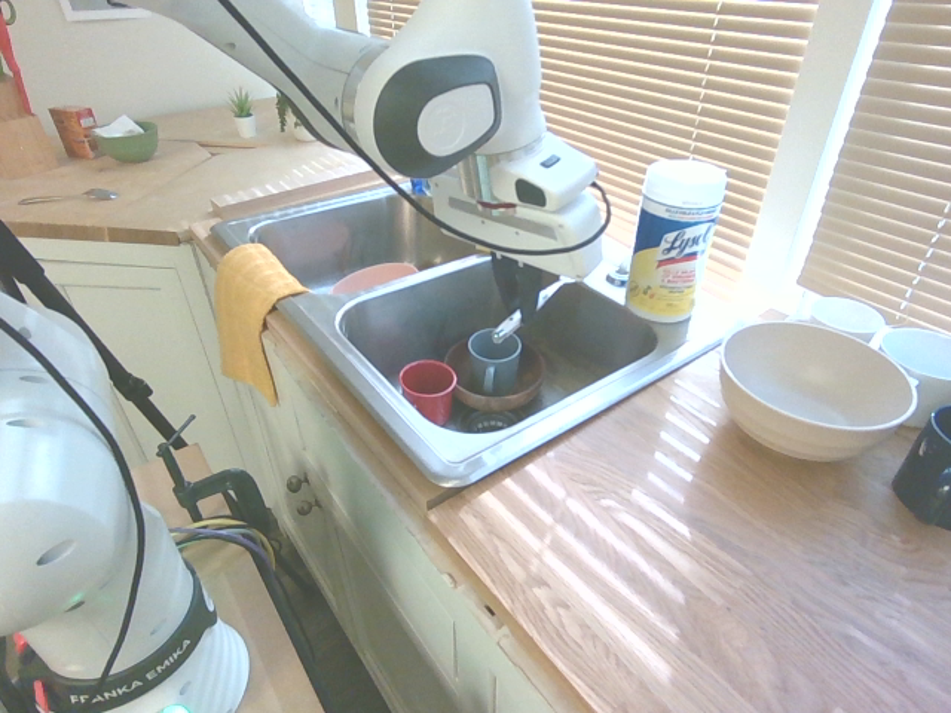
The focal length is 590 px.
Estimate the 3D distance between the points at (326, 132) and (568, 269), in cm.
24.2
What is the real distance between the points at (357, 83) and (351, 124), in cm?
2.9
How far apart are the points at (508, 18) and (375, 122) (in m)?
0.13
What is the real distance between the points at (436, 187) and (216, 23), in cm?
25.6
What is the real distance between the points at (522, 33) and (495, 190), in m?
0.12
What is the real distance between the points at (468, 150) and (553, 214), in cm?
10.0
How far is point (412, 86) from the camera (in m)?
0.40
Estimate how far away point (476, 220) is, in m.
0.60
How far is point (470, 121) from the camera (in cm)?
43.0
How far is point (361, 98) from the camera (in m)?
0.41
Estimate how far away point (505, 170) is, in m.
0.50
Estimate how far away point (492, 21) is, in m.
0.42
